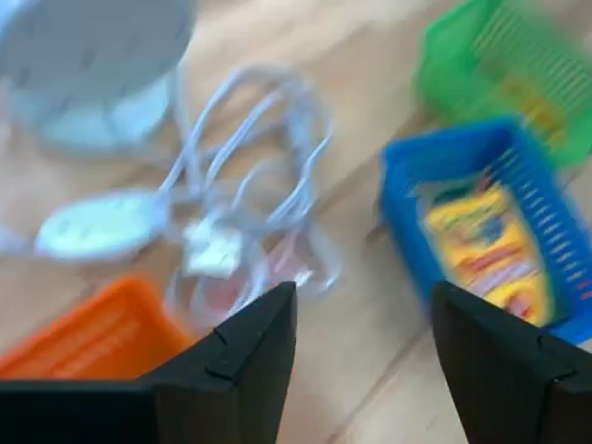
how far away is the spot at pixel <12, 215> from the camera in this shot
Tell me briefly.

The distance between the lens and the spot at pixel <12, 215> is 26.1 centimetres.

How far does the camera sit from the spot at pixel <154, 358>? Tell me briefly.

From the viewpoint of this photo, the spot at pixel <154, 358> is 23.5 centimetres away.

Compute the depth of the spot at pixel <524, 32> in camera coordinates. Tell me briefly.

Measured from the camera, the spot at pixel <524, 32> is 33.3 centimetres away.

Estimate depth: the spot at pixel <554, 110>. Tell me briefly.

In this image, the depth of the spot at pixel <554, 110> is roughly 34.4 centimetres.

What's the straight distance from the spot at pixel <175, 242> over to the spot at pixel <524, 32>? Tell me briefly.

distance from the spot at pixel <175, 242> to the spot at pixel <524, 32> is roughly 33.7 centimetres

